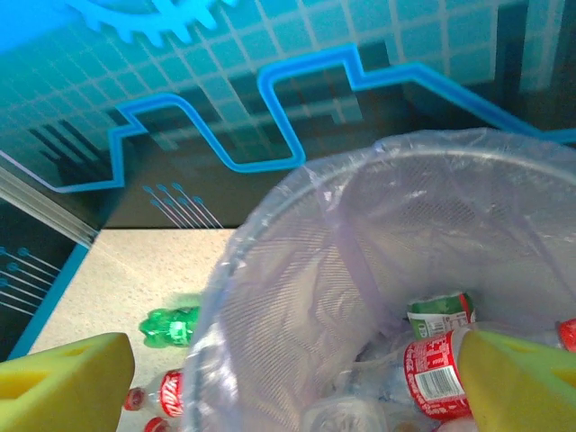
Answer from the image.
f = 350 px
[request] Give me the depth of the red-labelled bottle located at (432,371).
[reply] About 269 mm.
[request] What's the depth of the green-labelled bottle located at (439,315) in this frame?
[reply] The camera is 328 mm from the green-labelled bottle located at (439,315).
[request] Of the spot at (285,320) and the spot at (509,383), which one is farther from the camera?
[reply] That's the spot at (285,320).
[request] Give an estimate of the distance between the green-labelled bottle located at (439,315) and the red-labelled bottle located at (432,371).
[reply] The distance is about 71 mm.
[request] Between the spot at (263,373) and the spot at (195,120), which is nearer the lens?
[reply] the spot at (263,373)
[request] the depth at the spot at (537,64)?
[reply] I'd say 300 mm.
